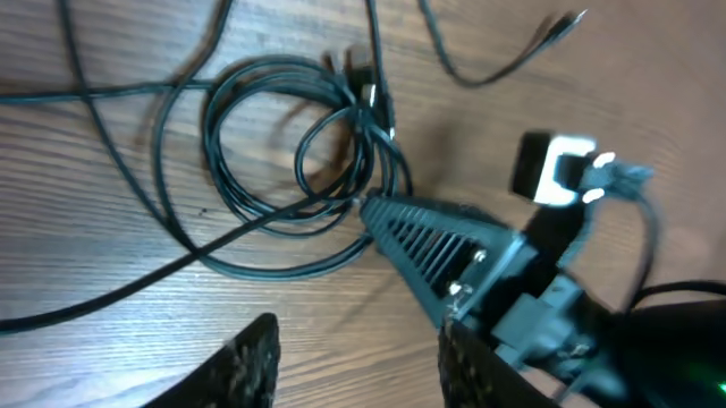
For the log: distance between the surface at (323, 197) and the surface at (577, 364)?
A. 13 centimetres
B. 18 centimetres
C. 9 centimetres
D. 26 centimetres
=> B
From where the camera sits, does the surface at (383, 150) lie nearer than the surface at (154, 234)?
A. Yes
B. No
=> B
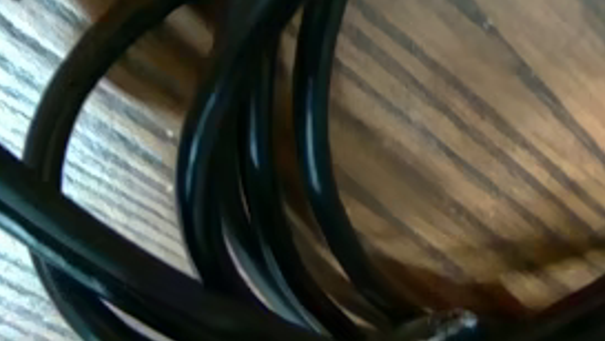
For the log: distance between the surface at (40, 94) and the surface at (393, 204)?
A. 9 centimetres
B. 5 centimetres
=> B
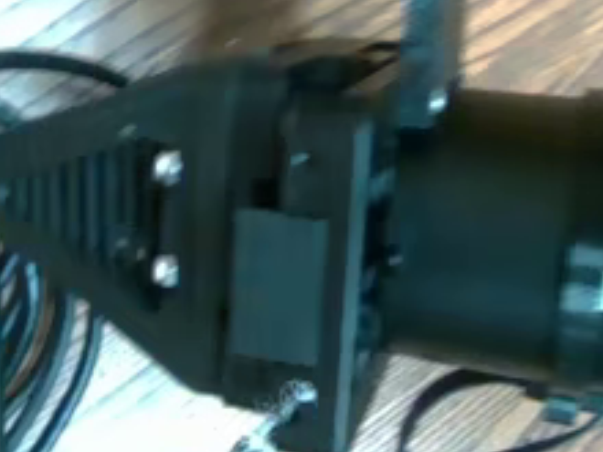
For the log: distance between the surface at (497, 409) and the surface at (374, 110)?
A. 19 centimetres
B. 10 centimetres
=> A
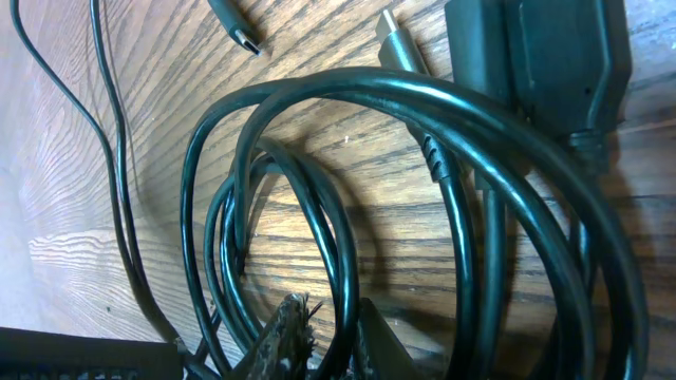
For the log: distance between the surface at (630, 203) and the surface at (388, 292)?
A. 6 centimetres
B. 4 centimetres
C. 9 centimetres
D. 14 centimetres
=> A
